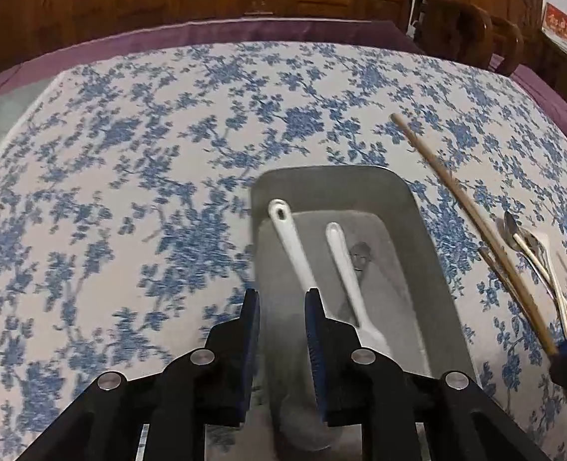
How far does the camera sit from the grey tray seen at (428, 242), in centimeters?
19.7 centimeters
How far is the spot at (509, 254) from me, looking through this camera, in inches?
9.9 inches
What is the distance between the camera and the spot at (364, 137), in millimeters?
341 millimeters
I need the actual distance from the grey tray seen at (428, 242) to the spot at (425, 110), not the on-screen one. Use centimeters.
29.0 centimeters
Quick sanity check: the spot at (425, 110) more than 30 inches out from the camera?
no
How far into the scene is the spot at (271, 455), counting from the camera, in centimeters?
15.9 centimeters
